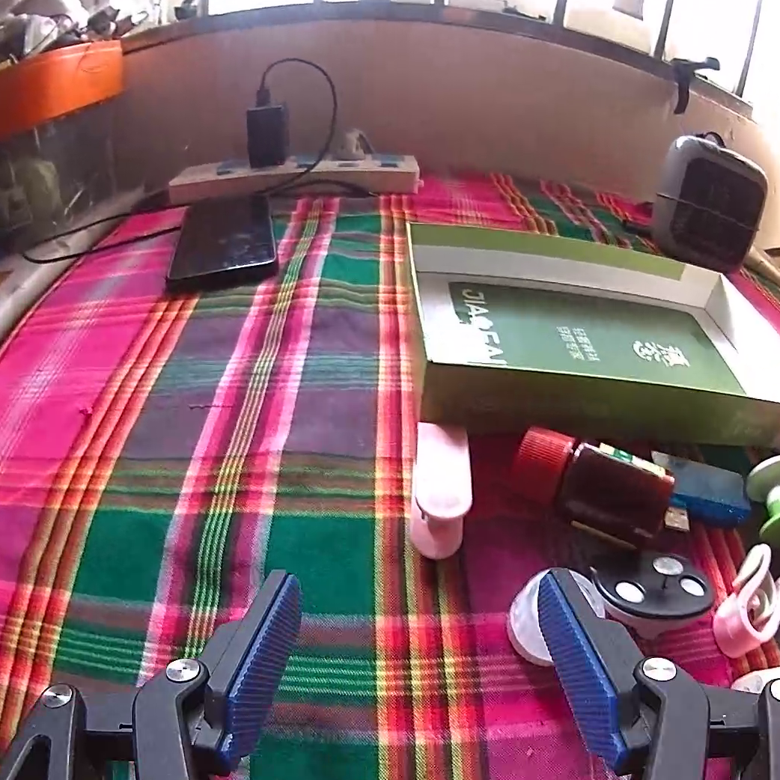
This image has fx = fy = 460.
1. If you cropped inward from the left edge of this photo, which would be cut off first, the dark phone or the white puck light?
The dark phone.
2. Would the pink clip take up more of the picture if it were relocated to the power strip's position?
No.
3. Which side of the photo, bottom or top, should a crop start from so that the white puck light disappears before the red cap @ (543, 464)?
Bottom.
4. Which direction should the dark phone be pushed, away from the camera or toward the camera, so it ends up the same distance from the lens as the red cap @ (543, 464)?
Toward the camera.
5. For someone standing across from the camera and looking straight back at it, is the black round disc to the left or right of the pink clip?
Left.
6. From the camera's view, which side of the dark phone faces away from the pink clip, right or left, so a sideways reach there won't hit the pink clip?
Left.
